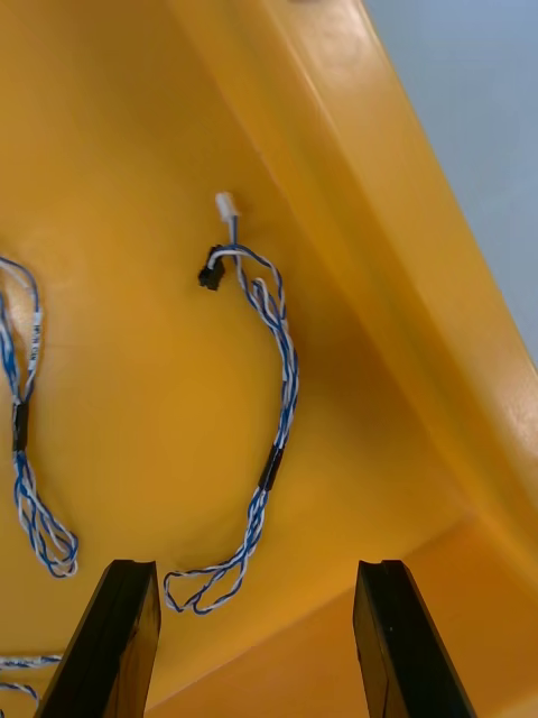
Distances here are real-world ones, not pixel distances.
line length the spot at pixel (478, 264) to the spot at pixel (322, 34): 6cm.
viewer distance to the spot at pixel (306, 479): 18cm.
the spot at pixel (417, 482) → the spot at pixel (306, 479) length: 5cm.
the spot at pixel (417, 482) depth (from camera): 19cm.
the spot at pixel (186, 248) / the spot at pixel (439, 357) distance: 9cm.
camera distance difference the spot at pixel (439, 357) vs the spot at pixel (322, 34): 3cm.
depth at the spot at pixel (186, 248): 15cm.
